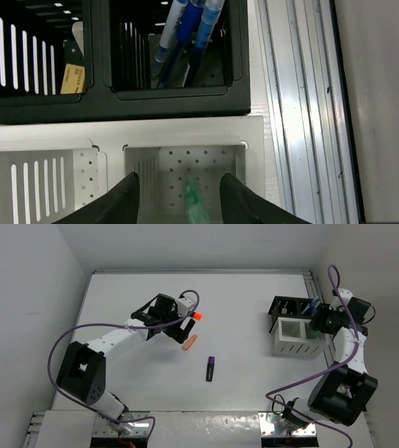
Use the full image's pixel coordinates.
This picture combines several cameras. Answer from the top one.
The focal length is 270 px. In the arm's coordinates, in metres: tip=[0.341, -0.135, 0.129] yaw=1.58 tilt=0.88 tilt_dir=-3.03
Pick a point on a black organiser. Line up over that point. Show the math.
Black organiser: at (103, 106)
Going straight down, the gripper lands at: (197, 164)
Gap right in the picture ~ -0.051 m
Gap up in the picture ~ 0.043 m
Picture right, in the arm's axes = (cos(yaw), sin(yaw)) = (cos(1.58), sin(1.58)) = (-0.009, 1.000)
Picture up, in the arm's axes = (-sin(yaw), cos(yaw)) = (-1.000, -0.009)
Move = gap right * picture right + gap up * picture up = -0.051 * (-0.009, 1.000) + 0.043 * (-1.000, -0.009) = (-0.043, -0.051) m
New position = tip + move = (0.341, -0.135) + (-0.043, -0.051) = (0.298, -0.186) m
Distance to move = sqrt((-0.043)**2 + (-0.051)**2) = 0.067 m
Lined up to begin with (within 0.02 m)? 0.067 >= 0.02, so no
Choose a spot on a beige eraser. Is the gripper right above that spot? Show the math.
Beige eraser: at (73, 74)
Going straight down, the gripper lands at: (197, 164)
Gap right in the picture ~ -0.120 m
Gap up in the picture ~ 0.089 m
Picture right, in the arm's axes = (cos(yaw), sin(yaw)) = (cos(1.58), sin(1.58)) = (-0.009, 1.000)
Picture up, in the arm's axes = (-sin(yaw), cos(yaw)) = (-1.000, -0.009)
Move = gap right * picture right + gap up * picture up = -0.120 * (-0.009, 1.000) + 0.089 * (-1.000, -0.009) = (-0.088, -0.121) m
New position = tip + move = (0.341, -0.135) + (-0.088, -0.121) = (0.253, -0.256) m
Distance to move = sqrt((-0.088)**2 + (-0.121)**2) = 0.150 m
Lined up (within 0.02 m)? 0.150 >= 0.02, so no
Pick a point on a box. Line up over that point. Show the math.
Box: at (41, 178)
Going straight down, the gripper lands at: (197, 164)
Gap right in the picture ~ -0.129 m
Gap up in the picture ~ -0.009 m
Picture right, in the arm's axes = (cos(yaw), sin(yaw)) = (cos(1.58), sin(1.58)) = (-0.009, 1.000)
Picture up, in the arm's axes = (-sin(yaw), cos(yaw)) = (-1.000, -0.009)
Move = gap right * picture right + gap up * picture up = -0.129 * (-0.009, 1.000) + (-0.009) * (-1.000, -0.009) = (0.010, -0.129) m
New position = tip + move = (0.341, -0.135) + (0.010, -0.129) = (0.351, -0.264) m
Distance to move = sqrt(0.010**2 + (-0.129)**2) = 0.129 m
Lined up to begin with (within 0.02 m)? 0.129 >= 0.02, so no
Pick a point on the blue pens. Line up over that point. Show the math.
Blue pens: at (190, 26)
Going straight down, the gripper lands at: (197, 164)
Gap right in the picture ~ 0.003 m
Gap up in the picture ~ 0.102 m
Picture right, in the arm's axes = (cos(yaw), sin(yaw)) = (cos(1.58), sin(1.58)) = (-0.009, 1.000)
Picture up, in the arm's axes = (-sin(yaw), cos(yaw)) = (-1.000, -0.009)
Move = gap right * picture right + gap up * picture up = 0.003 * (-0.009, 1.000) + 0.102 * (-1.000, -0.009) = (-0.102, 0.002) m
New position = tip + move = (0.341, -0.135) + (-0.102, 0.002) = (0.239, -0.133) m
Distance to move = sqrt((-0.102)**2 + 0.002**2) = 0.102 m
Lined up to begin with (within 0.02 m)? 0.102 >= 0.02, so no
